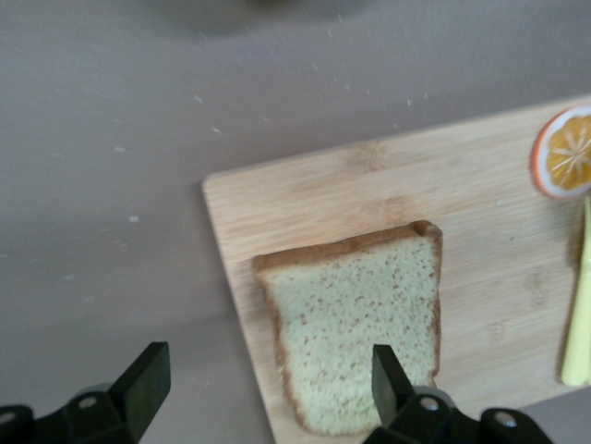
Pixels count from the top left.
After a 2 inches push forward along its pointing axis, is the end effector still shy of the round dried orange slice at (x=565, y=152)?
yes
Would you say the round dried orange slice at (x=565, y=152) is left or right of the gripper?
right
In the wrist cam view, is the round dried orange slice at (x=565, y=152) up or down from where the gripper points, and by how much (inches)? Roughly is fine. Say it as you would aloud.
up: four inches
